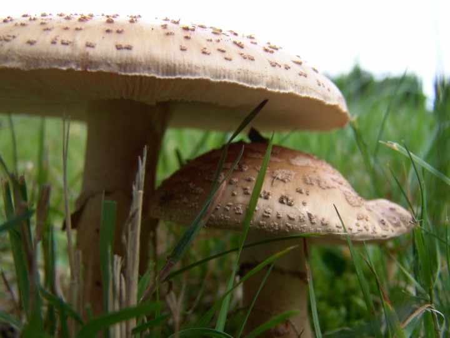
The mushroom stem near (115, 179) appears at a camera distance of 0.229 metres.
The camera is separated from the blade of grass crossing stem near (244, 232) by 0.175 metres.
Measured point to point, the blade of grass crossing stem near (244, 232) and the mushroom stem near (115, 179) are 0.072 metres apart.
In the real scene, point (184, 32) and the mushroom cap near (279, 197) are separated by 0.058 metres, point to point.
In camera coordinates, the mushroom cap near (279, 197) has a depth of 0.192 metres.
